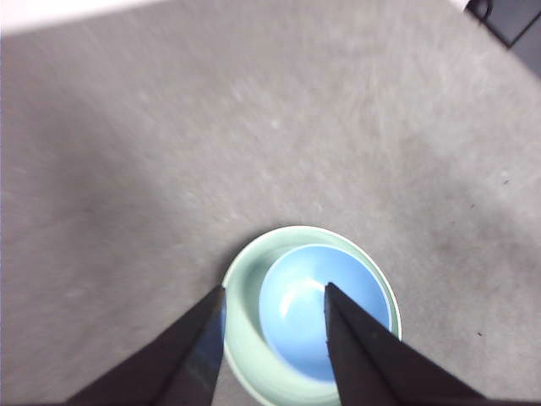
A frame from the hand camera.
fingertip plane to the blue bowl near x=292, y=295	0.26 m.
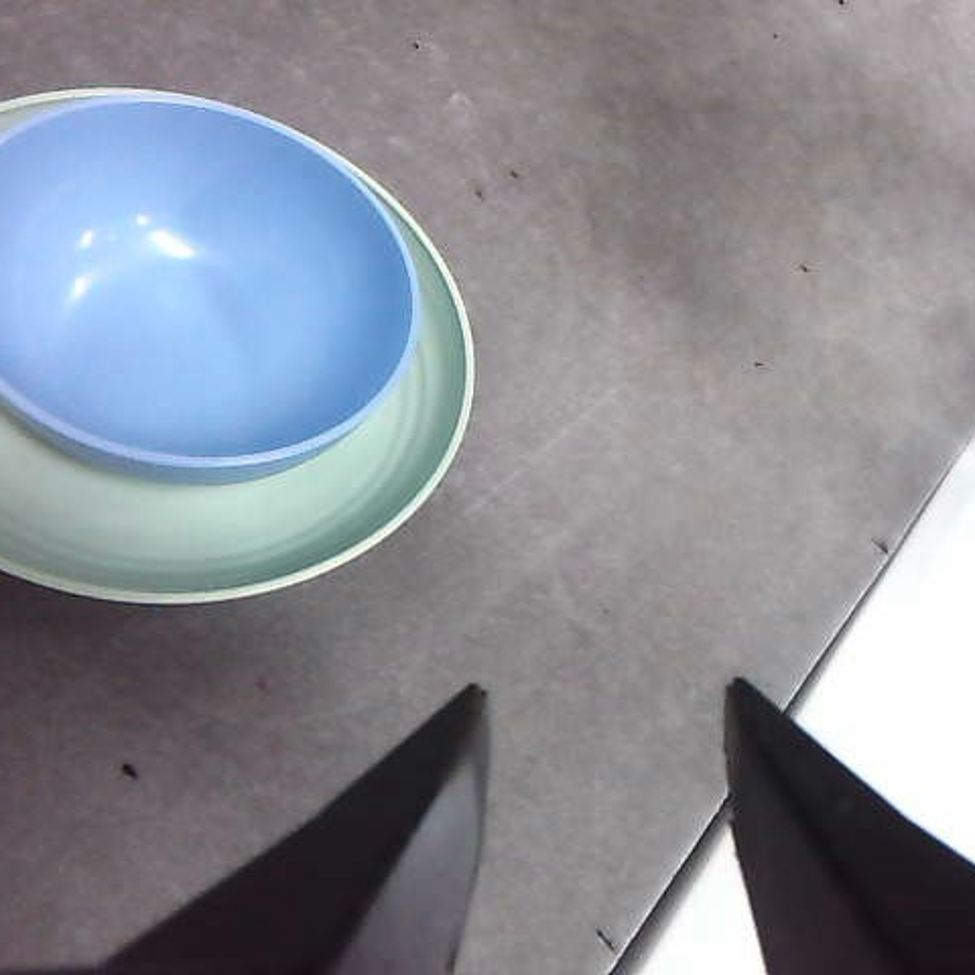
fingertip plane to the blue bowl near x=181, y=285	0.21 m.
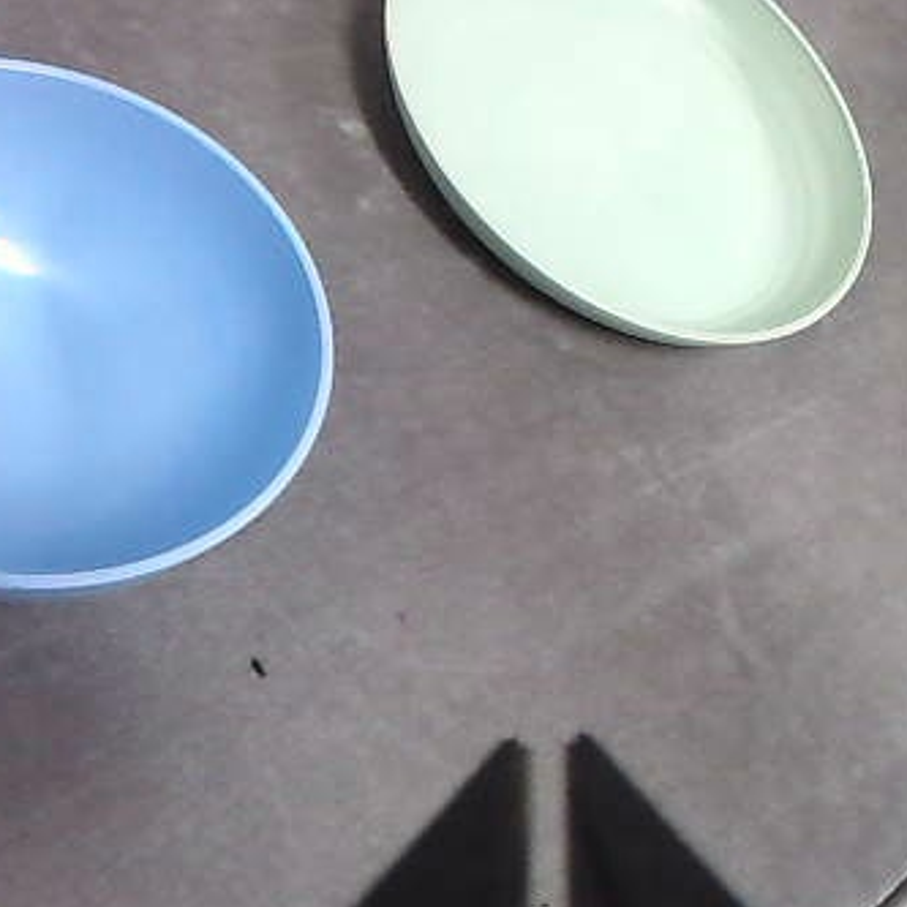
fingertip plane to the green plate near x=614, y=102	0.38 m.
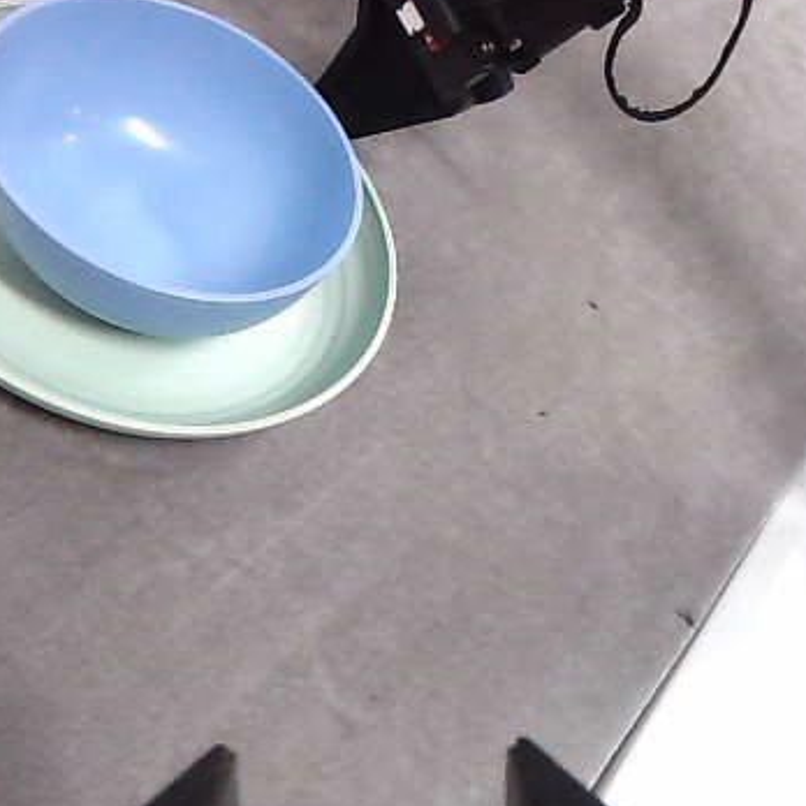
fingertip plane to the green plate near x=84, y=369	0.26 m.
